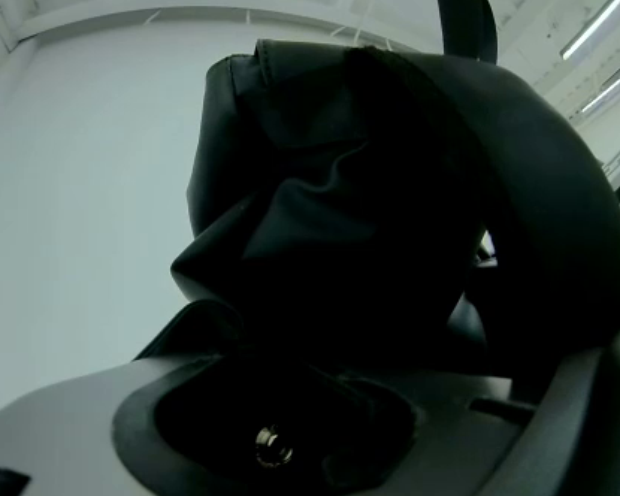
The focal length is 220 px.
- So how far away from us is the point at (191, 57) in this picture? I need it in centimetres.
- That's 68.8 cm.
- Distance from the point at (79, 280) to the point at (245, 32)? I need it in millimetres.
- 1365 mm
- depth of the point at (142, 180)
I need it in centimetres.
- 48.5 cm from the camera.
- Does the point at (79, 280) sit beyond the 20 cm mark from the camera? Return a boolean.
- true
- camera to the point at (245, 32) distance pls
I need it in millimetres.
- Its depth is about 871 mm.
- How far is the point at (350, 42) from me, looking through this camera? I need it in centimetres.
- Estimated at 118.9 cm.
